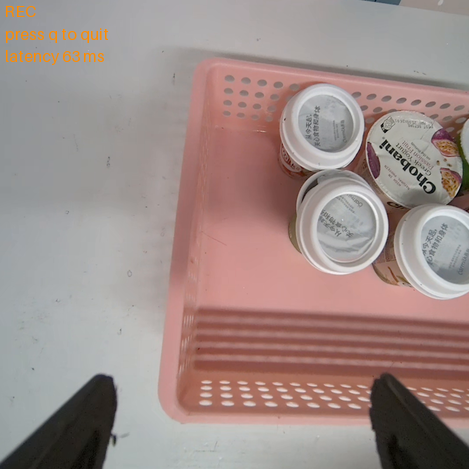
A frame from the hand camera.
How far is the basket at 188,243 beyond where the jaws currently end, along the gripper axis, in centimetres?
About 11.4 cm.
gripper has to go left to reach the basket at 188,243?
Yes.
